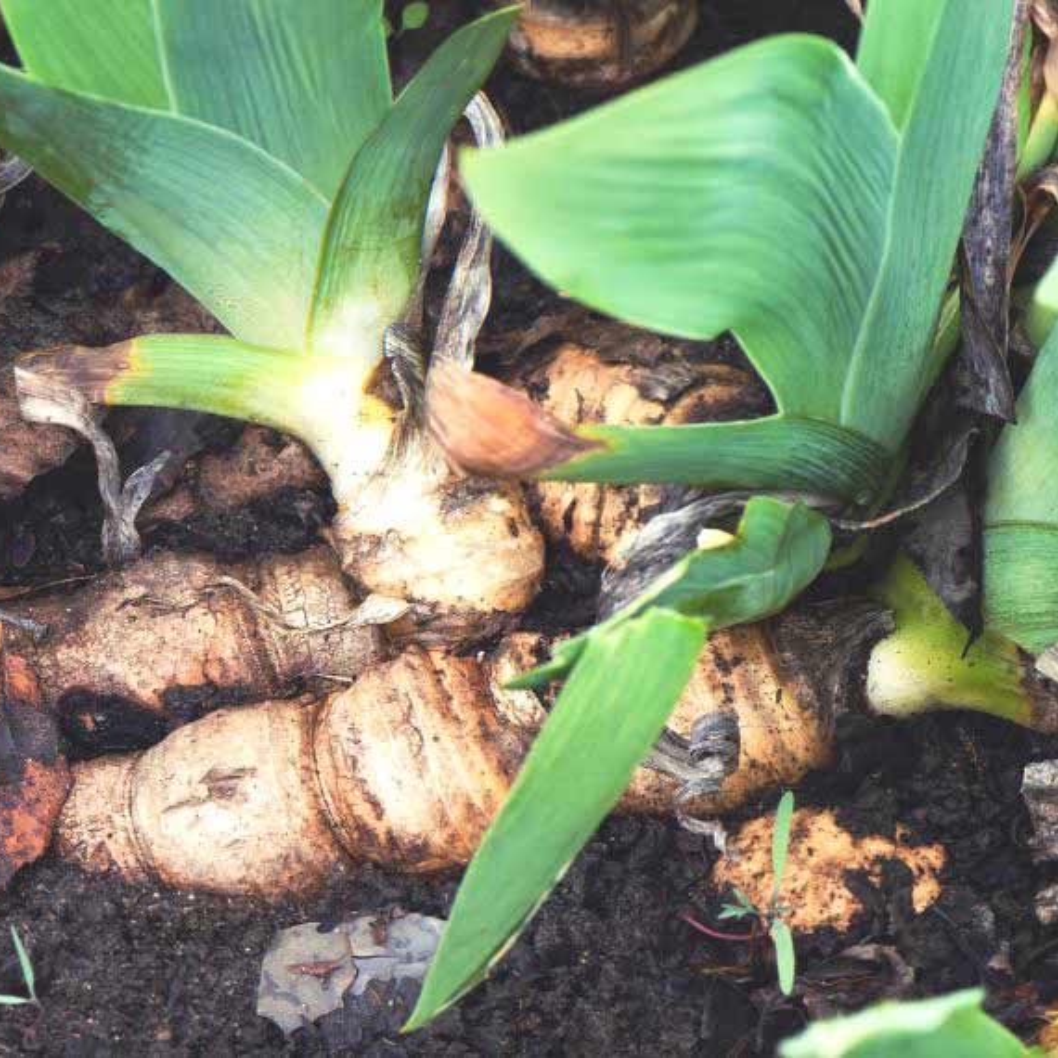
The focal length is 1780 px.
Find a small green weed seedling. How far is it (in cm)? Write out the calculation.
Position in the image: (773, 904)
Opposite edges: (778, 988), (786, 791)
Size in pixels = √((786 − 778)² + (988 − 791)²) = 197 px
Actual size ≈ 2.9 cm
Distance from the camera = focal length × actual size ÷ size in pixels = 1780 × 2.9 ÷ 197 = 26.2 cm
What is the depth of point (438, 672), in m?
0.295
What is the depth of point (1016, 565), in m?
0.256
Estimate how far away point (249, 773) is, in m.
0.296
